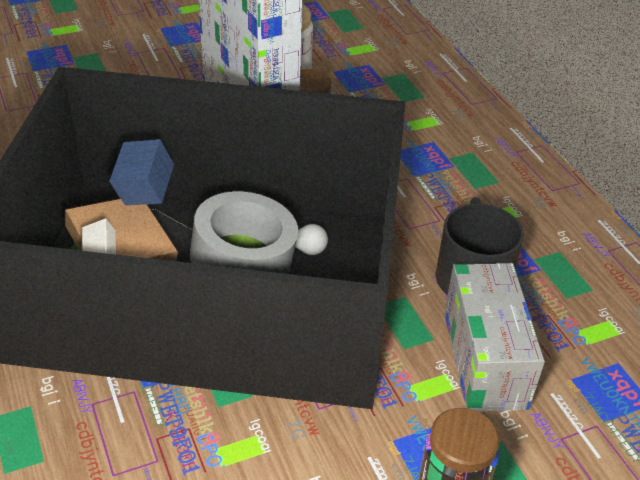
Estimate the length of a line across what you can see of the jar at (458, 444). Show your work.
Real size ≈ 6.1 cm
Edges: (425, 444), (498, 444)
Size in pixels = 498 − 425 = 73 px
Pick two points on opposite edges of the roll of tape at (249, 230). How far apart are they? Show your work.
Real size ≈ 10.7 cm
Edges: (194, 224), (296, 236)
Size in pixels = √((296 − 194)² + (236 − 224)²) = 103 px
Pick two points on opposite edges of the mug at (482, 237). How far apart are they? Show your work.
Real size ≈ 9.7 cm
Edges: (439, 254), (519, 223)
Size in pixels = √((519 − 439)² + (254 − 223)²) = 86 px
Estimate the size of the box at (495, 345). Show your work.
Real size ≈ 15.4 cm
Edges: (477, 264), (510, 409)
Size in pixels = √((510 − 477)² + (409 − 264)²) = 149 px
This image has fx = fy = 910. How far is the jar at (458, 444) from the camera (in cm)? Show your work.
Distance from the camera = focal length × real size / size in pixels = 910 × 6.1 / 73 = 76.0 cm
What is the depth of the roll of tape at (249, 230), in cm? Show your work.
Distance from the camera = focal length × real size / size in pixels = 910 × 10.7 / 103 = 94.5 cm
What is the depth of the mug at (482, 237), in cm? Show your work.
Distance from the camera = focal length × real size / size in pixels = 910 × 9.7 / 86 = 102.6 cm
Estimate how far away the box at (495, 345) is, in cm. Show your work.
Distance from the camera = focal length × real size / size in pixels = 910 × 15.4 / 149 = 94.1 cm
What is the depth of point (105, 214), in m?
0.972
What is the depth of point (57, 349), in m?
0.911
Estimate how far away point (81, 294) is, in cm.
85.0
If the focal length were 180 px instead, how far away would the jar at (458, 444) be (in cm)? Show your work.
Distance from the camera = focal length × real size / size in pixels = 180 × 6.1 / 73 = 15.0 cm
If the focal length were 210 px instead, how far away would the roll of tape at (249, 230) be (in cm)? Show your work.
Distance from the camera = focal length × real size / size in pixels = 210 × 10.7 / 103 = 21.8 cm
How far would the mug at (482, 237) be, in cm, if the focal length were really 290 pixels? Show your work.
Distance from the camera = focal length × real size / size in pixels = 290 × 9.7 / 86 = 32.7 cm
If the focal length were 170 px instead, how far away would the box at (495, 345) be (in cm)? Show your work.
Distance from the camera = focal length × real size / size in pixels = 170 × 15.4 / 149 = 17.6 cm
